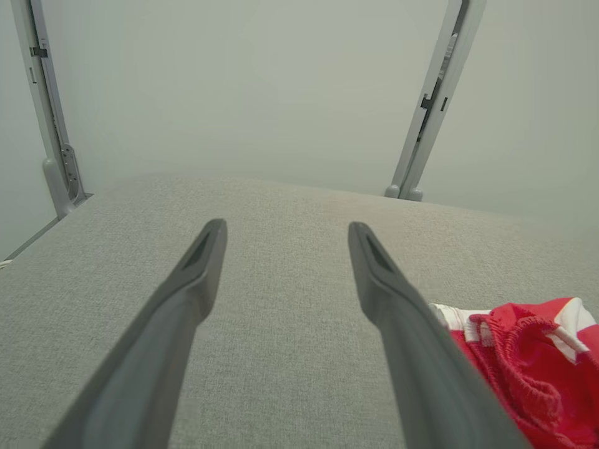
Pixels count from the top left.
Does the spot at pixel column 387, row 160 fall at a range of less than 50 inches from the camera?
Yes.
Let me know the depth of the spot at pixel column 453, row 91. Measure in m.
0.780 meters.
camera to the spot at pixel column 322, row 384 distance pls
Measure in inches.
9.5 inches.
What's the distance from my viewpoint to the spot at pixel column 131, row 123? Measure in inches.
32.1 inches.
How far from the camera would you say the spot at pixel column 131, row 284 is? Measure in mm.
289 millimeters.
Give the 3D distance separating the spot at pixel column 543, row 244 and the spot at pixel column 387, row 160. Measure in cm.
47.3 centimeters.
